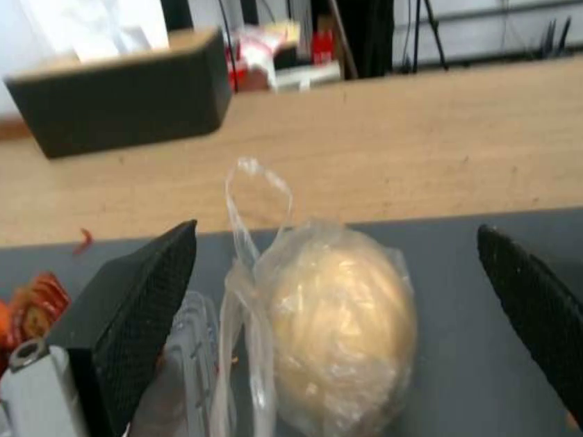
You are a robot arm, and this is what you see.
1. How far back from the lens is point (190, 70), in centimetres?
35.8 cm, roughly.
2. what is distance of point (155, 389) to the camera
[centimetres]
Close to 18.7 cm.
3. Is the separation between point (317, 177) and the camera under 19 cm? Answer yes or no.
No
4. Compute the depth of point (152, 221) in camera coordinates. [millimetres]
Its depth is about 284 mm.
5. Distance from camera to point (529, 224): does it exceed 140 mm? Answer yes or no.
Yes
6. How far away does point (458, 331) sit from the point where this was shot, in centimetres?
It's 17.7 cm away.
